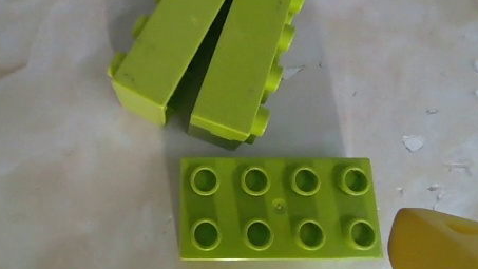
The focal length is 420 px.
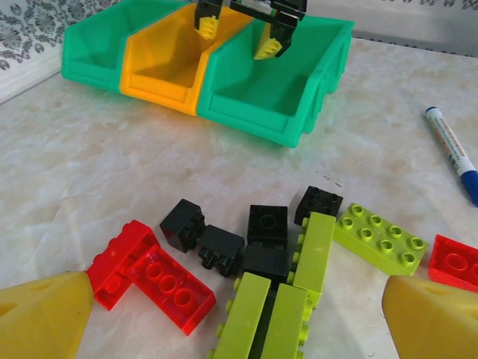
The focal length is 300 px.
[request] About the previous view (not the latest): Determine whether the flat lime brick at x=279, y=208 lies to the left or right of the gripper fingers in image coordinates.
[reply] right
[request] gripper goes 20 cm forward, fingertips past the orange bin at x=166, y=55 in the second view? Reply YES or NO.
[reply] NO
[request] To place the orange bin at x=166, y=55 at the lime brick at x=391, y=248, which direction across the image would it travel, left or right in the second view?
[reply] right
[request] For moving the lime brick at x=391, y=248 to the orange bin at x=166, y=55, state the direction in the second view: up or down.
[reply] up
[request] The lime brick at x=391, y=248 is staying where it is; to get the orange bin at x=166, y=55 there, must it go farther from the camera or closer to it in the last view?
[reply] closer
